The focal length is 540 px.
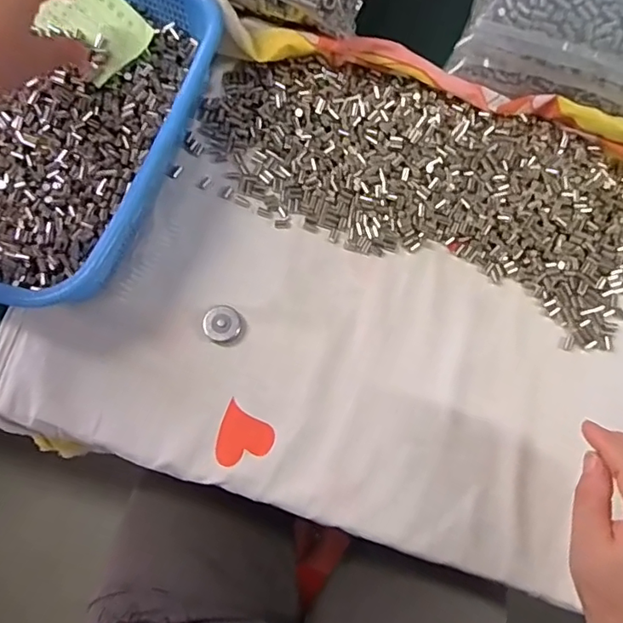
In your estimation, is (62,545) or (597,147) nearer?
(597,147)

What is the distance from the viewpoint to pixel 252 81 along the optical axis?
48.0 centimetres

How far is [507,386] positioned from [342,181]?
0.215 m

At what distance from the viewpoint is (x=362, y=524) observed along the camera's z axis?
39.9cm

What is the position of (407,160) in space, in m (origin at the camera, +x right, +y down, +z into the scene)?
(0.080, -0.126, 0.450)

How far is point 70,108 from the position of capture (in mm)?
442

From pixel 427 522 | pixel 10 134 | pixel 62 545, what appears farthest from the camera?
pixel 62 545

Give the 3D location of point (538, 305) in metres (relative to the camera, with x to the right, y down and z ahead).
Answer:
(0.187, -0.005, 0.440)

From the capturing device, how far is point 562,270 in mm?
440

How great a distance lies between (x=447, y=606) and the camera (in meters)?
0.573

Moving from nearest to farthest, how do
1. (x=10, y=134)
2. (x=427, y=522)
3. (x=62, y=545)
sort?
1. (x=427, y=522)
2. (x=10, y=134)
3. (x=62, y=545)

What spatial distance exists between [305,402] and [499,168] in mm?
250

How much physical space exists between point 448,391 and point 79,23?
1.401 ft

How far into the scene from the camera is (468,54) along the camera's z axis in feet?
1.483

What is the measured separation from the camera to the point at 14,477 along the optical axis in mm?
1198

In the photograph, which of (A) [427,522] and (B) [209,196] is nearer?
(A) [427,522]

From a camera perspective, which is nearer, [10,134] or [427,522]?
[427,522]

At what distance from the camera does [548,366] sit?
0.427 m

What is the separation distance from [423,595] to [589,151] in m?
0.474

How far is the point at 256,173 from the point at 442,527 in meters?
0.319

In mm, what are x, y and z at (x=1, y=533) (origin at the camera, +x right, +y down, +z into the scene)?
(-655, 469, 1175)

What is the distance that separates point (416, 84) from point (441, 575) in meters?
0.502

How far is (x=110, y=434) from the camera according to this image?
411 millimetres
